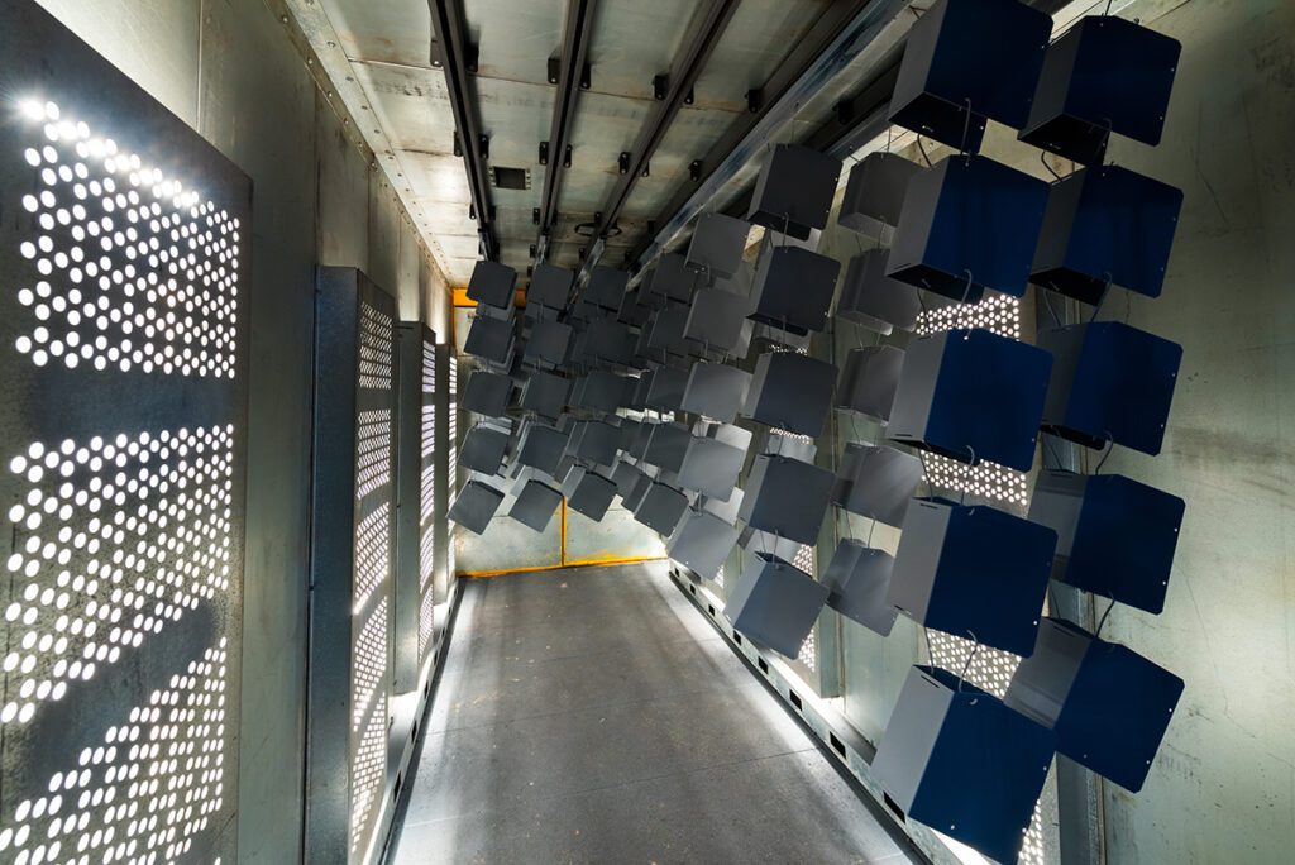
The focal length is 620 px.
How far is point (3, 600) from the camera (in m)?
0.855
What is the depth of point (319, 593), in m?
1.575
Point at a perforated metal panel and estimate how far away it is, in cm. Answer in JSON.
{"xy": [416, 506], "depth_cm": 256.0}
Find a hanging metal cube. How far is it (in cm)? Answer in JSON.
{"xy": [1095, 701], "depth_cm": 121.9}
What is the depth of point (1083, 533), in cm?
123.6
